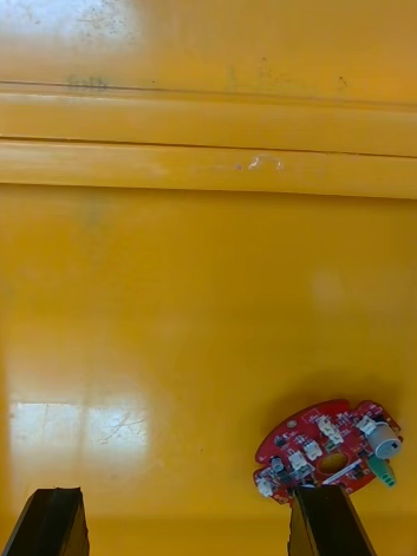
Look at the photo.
| the surface at (177, 490) or the surface at (78, 37) in front | the surface at (78, 37) |
| distance from camera to the surface at (391, 250) | 10 inches |
| farther from camera (the surface at (132, 303) vs the surface at (183, 59)) | the surface at (132, 303) |
